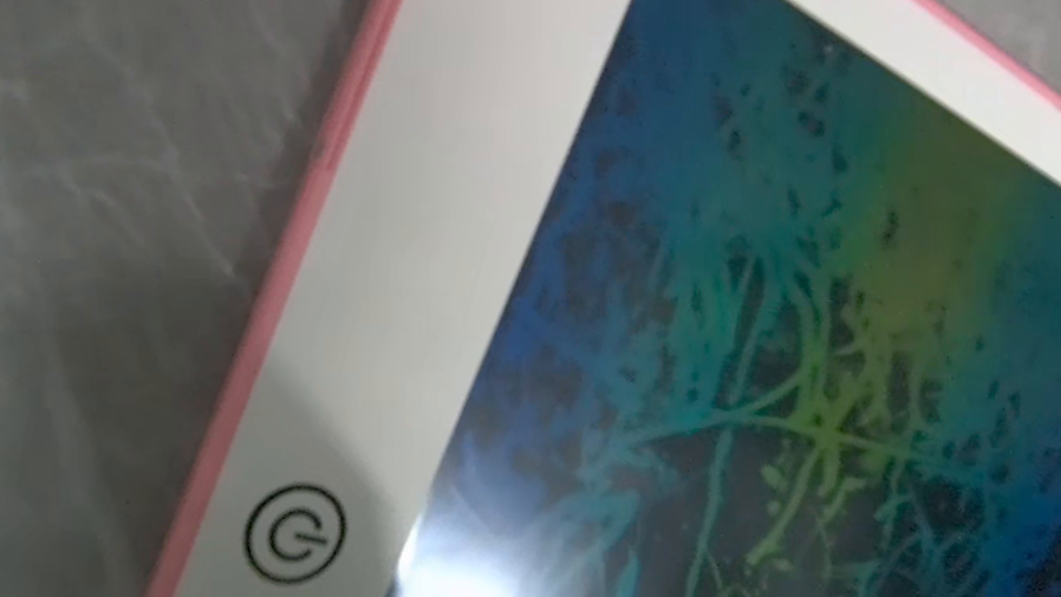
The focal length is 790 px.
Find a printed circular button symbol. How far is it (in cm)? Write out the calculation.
Pixel: (298, 527)
Opposite edges: (245, 533), (344, 533)
Span in the image = 344 - 245 = 99 px
Actual span ≈ 1.3 cm
Depth = focal length * actual span / span in the image = 790 * 1.3 / 99 = 10.4 cm
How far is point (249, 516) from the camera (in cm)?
10.0
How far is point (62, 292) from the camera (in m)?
0.09
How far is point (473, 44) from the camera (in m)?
0.10
